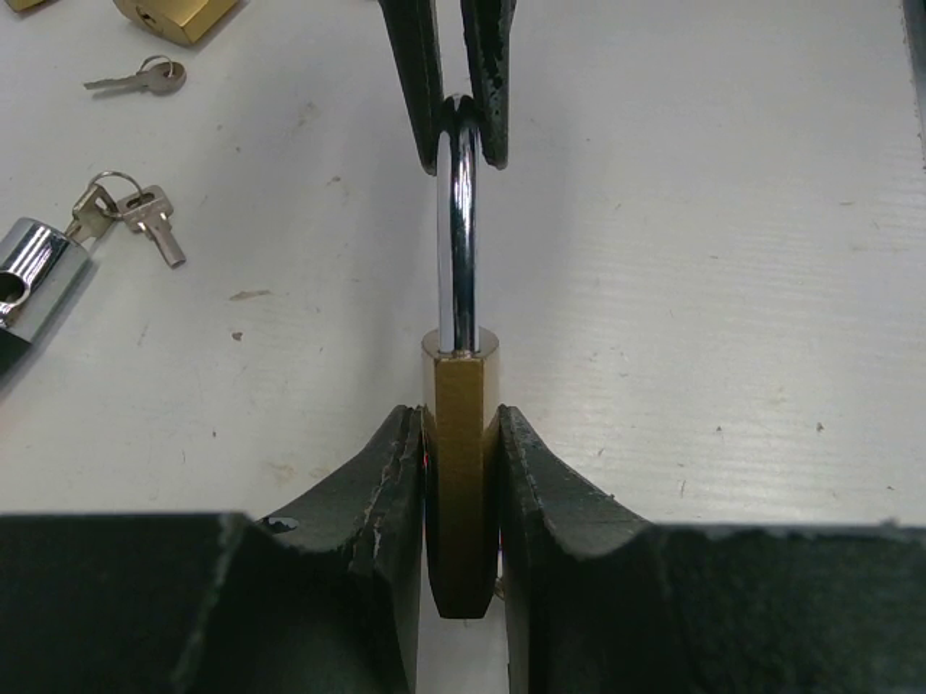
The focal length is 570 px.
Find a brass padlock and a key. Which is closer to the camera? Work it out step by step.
Brass padlock: pixel (460, 350), depth ≈ 11.1 cm
Key: pixel (146, 213), depth ≈ 22.1 cm
Comparison: 11.1 < 22.1
Answer: brass padlock
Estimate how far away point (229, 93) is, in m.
0.247
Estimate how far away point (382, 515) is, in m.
0.079
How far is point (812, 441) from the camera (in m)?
0.167
